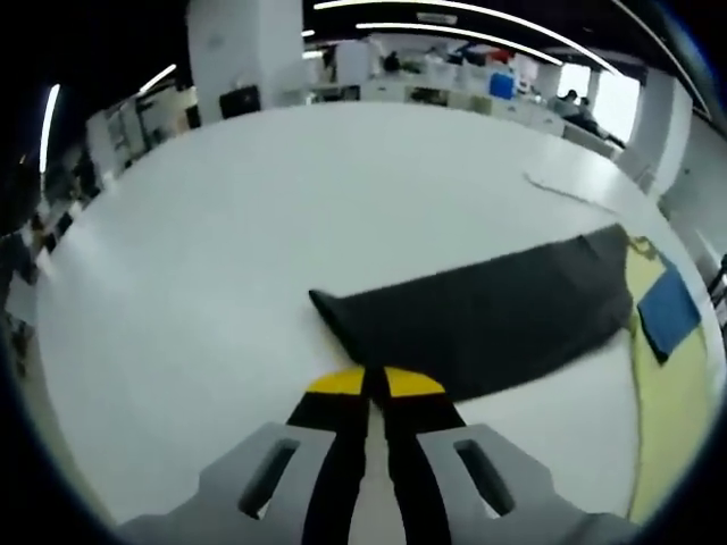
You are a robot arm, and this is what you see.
**Question:** Quick check: how far is the surface at (307, 77) from the surface at (241, 401)?
a: 145 cm b: 794 cm c: 256 cm d: 450 cm
**Answer:** c

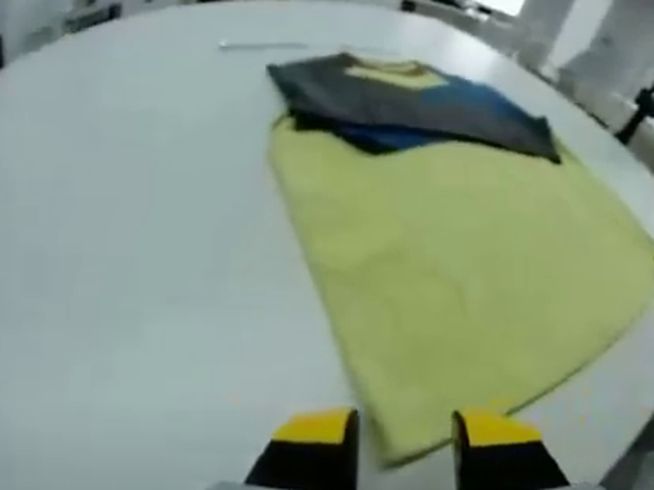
**Question:** Quick check: how far is the surface at (603, 458) from the surface at (651, 138)?
a: 384 cm b: 206 cm c: 111 cm d: 59 cm
**Answer:** b

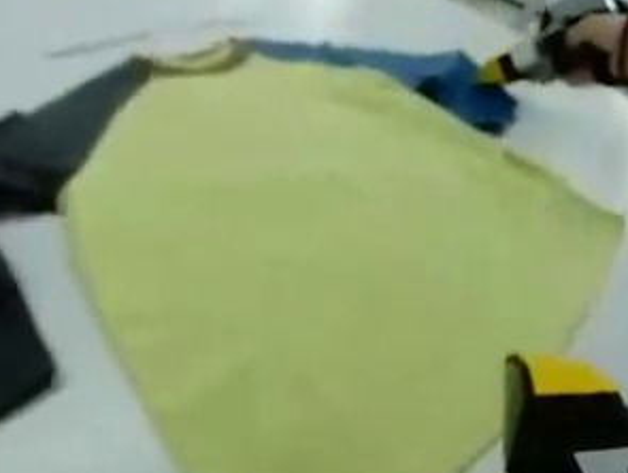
**Question:** Quick check: how far is the surface at (282, 188) from the surface at (277, 261)?
a: 6 cm b: 4 cm c: 3 cm
**Answer:** a

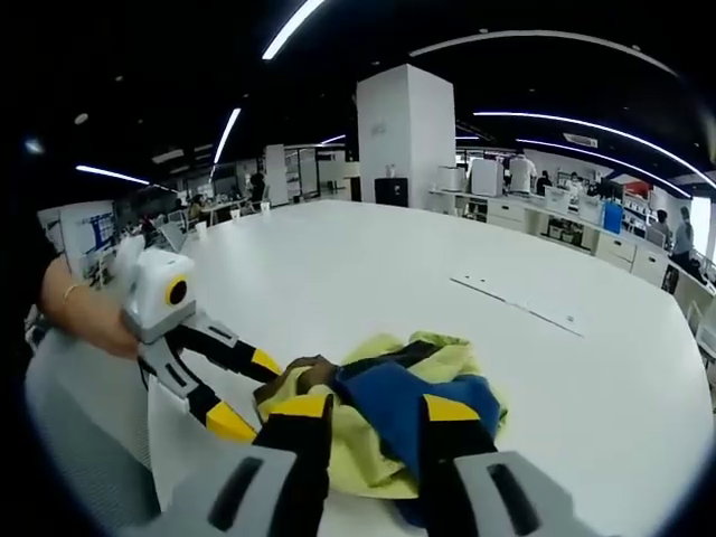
**Question:** Quick check: how far is the surface at (369, 336) from the surface at (432, 143)?
a: 139 cm b: 304 cm
**Answer:** b

